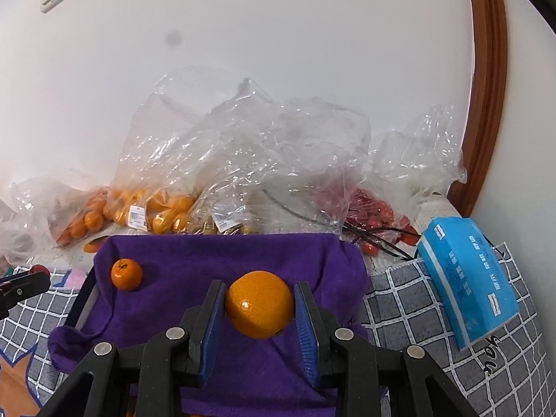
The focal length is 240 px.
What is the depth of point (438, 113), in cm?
26.9
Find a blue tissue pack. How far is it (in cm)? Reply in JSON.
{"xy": [462, 264], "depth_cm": 19.1}
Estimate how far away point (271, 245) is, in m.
0.294
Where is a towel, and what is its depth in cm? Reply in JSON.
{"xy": [258, 384], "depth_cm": 19.4}
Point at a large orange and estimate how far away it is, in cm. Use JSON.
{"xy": [258, 303], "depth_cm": 10.5}
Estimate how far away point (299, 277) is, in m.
0.278
